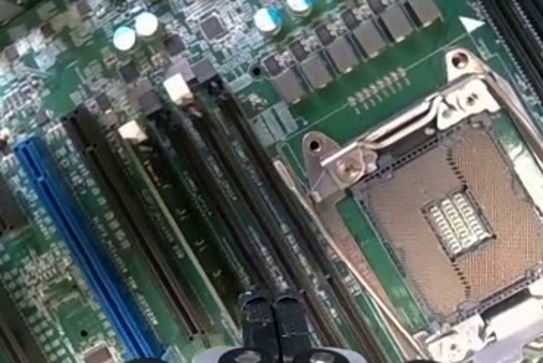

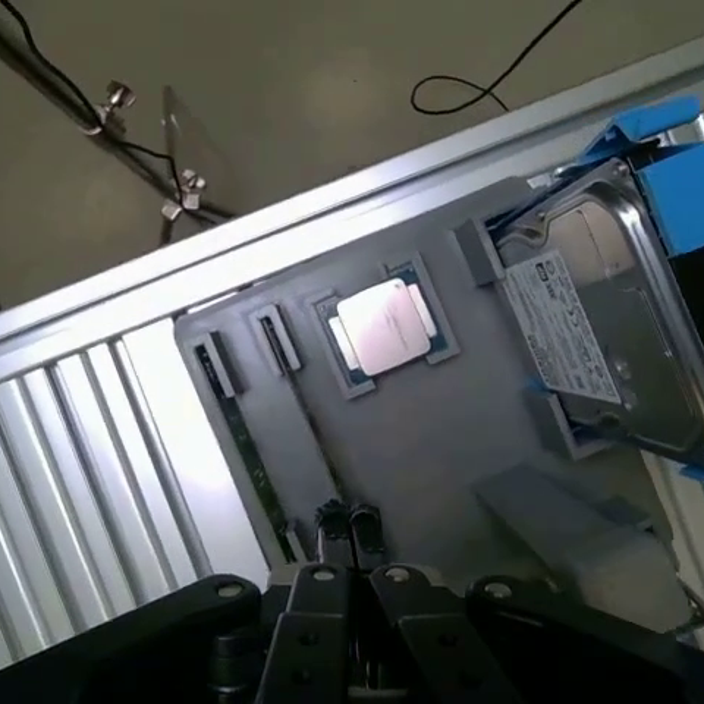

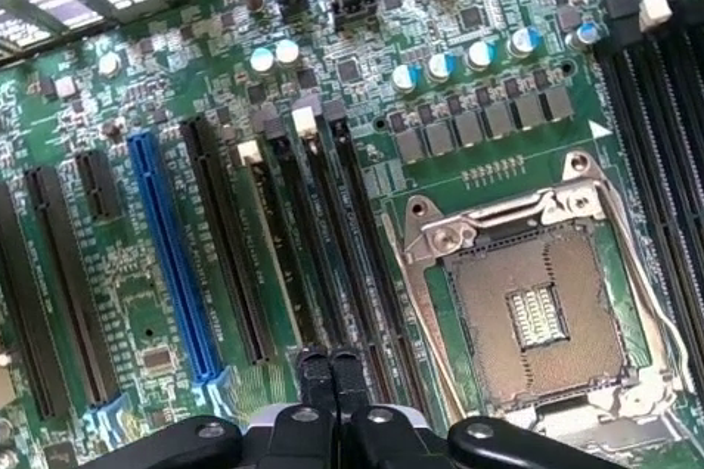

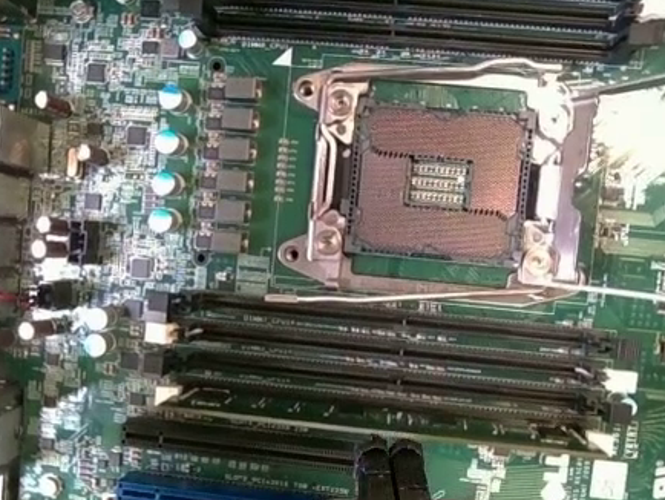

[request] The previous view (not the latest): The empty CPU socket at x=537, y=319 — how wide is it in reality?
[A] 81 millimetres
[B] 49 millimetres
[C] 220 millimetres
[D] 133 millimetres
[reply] B
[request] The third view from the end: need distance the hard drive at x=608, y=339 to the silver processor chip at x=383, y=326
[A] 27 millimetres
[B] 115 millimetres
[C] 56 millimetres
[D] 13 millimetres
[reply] B
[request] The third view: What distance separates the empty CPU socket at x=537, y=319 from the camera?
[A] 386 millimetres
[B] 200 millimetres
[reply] B
